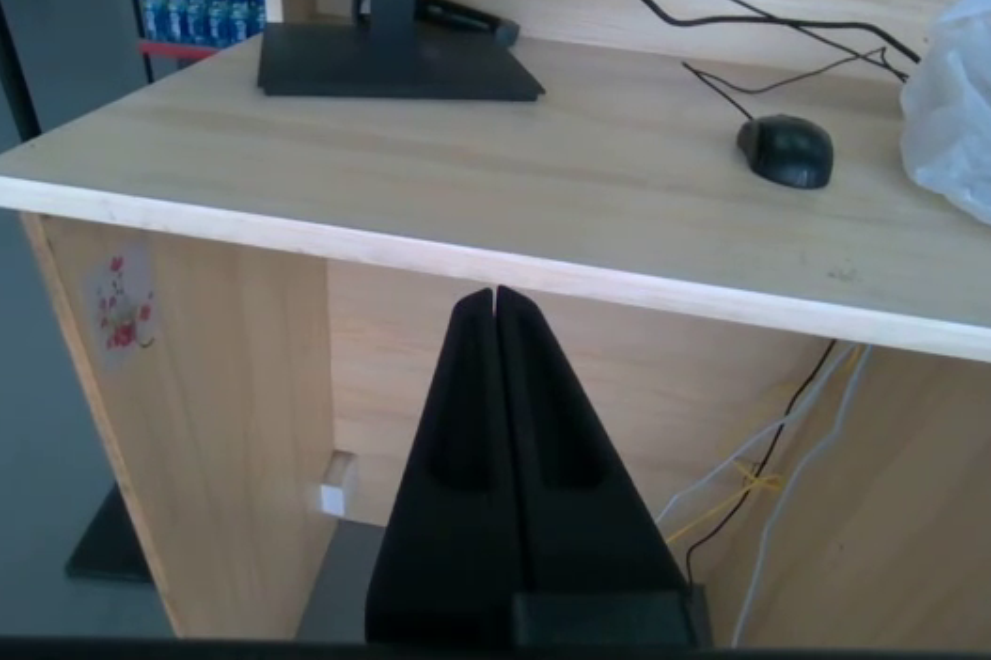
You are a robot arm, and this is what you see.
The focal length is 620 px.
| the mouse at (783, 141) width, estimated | 7 centimeters |
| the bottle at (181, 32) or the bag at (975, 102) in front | the bag |
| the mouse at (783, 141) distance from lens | 41 centimeters |
